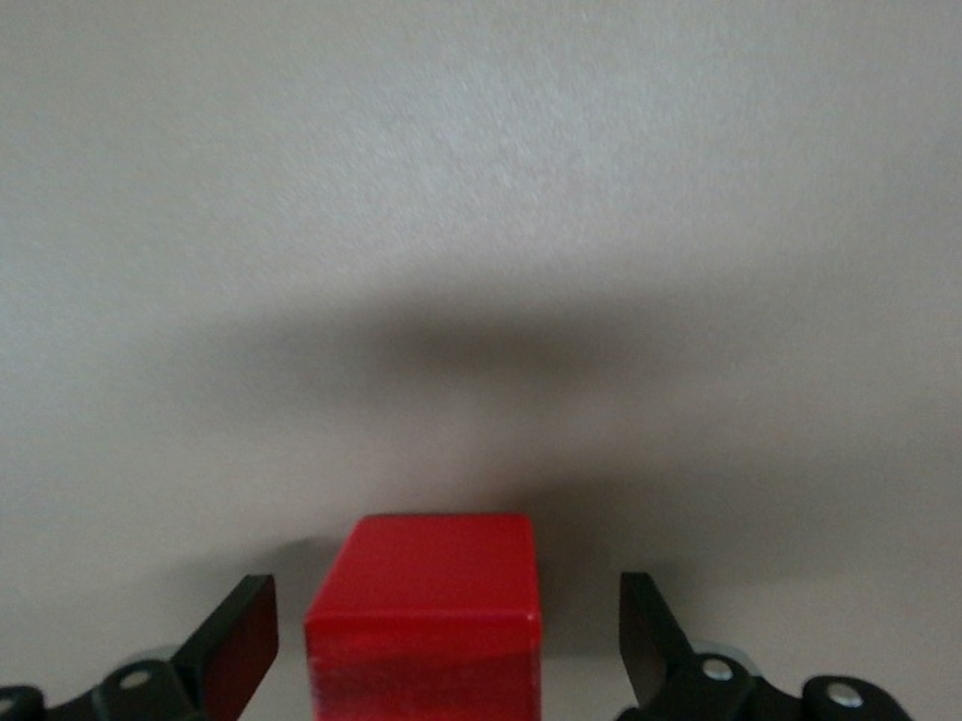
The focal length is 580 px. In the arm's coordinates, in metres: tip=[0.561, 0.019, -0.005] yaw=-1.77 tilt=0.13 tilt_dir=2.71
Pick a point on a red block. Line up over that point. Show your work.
Red block: pixel (424, 609)
Going straight down, the gripper lands at: (449, 587)
Error right in the picture ≈ -0.001 m
Error up in the picture ≈ 0.020 m (measured parallel to the ground, though from here the point appears below the landing spot)
Picture right, in the arm's axes = (cos(yaw), sin(yaw)) = (cos(-1.77), sin(-1.77)) = (-0.198, -0.980)
Picture up, in the arm's axes = (-sin(yaw), cos(yaw)) = (0.980, -0.198)
Move = error right × picture right + error up × picture up = -0.001 × (-0.198, -0.980) + 0.020 × (0.980, -0.198) = (0.020, -0.003) m
Target = tip + move = (0.561, 0.019) + (0.020, -0.003) = (0.581, 0.016) m
Length of the move = √(0.020² + (-0.003)²) = 0.02022 m
Already lined up (within 0.02 m)? 0.02022 ≥ 0.02, so no
